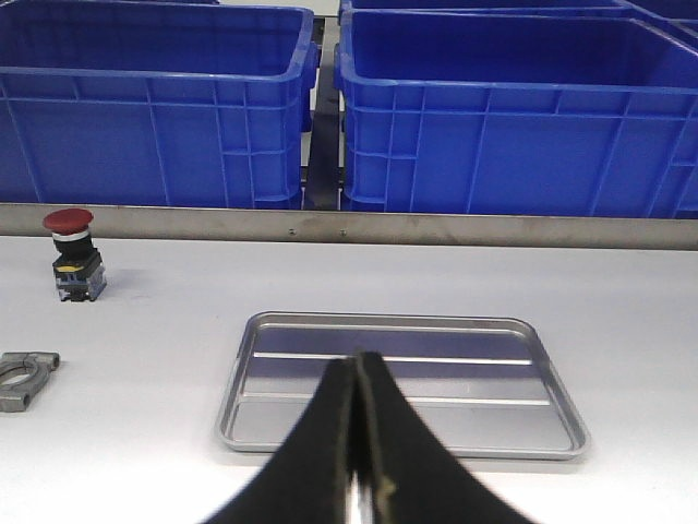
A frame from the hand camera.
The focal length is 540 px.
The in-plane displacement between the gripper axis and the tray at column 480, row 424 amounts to 8 cm right and 16 cm down.
